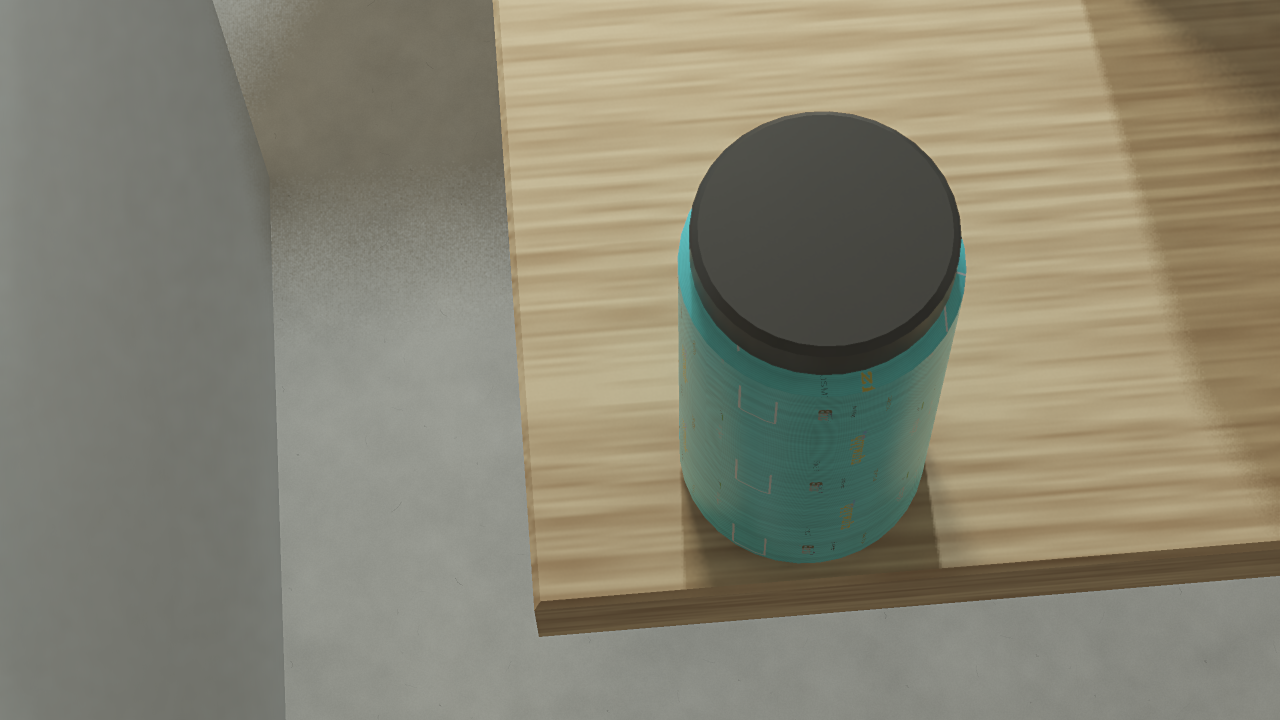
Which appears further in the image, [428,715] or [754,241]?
[428,715]

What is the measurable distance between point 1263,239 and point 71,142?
47.2 centimetres

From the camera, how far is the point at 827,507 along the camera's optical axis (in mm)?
721

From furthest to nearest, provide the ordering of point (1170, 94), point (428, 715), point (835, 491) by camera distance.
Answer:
point (428, 715), point (1170, 94), point (835, 491)

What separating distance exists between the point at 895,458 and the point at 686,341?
70 mm

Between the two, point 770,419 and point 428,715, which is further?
point 428,715

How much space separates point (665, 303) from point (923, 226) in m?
0.17

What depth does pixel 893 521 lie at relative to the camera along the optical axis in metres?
0.76

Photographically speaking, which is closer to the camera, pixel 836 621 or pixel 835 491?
pixel 835 491

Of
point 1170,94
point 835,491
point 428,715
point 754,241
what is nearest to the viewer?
point 754,241

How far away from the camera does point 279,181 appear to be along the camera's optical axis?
1685mm

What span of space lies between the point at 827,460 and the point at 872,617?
89.4 centimetres

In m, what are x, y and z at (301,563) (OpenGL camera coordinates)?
(-0.200, -0.120, -1.587)

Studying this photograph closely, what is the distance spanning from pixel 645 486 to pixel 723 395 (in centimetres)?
11.4

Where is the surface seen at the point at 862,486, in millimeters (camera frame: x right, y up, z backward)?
(59, -34, -713)

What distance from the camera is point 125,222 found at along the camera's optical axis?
1.15m

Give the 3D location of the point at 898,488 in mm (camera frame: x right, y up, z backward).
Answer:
(71, -35, -736)

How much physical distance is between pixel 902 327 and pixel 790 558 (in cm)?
14.5

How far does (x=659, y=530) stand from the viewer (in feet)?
2.54

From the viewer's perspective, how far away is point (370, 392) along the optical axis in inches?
64.13

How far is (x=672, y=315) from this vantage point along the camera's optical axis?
0.80 m

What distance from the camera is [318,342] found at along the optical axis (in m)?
1.64

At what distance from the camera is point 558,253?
810 mm
